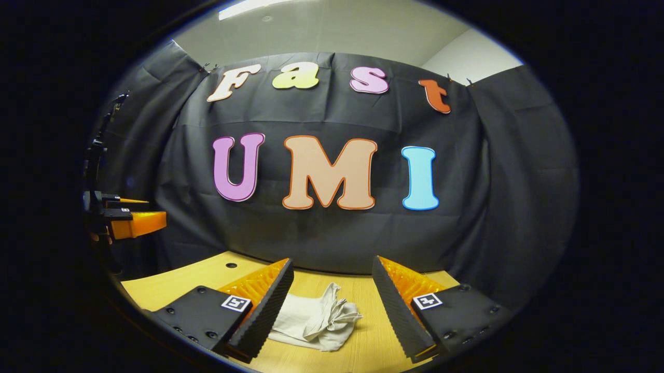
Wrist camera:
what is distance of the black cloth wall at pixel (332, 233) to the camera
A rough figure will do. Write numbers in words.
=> five hundred sixty-nine millimetres
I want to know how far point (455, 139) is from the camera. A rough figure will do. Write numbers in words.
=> five hundred ninety-four millimetres
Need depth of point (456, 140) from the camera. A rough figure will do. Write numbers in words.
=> five hundred ninety-four millimetres
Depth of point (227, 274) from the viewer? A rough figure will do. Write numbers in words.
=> five hundred twelve millimetres
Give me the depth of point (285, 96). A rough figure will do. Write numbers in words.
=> five hundred twenty-three millimetres
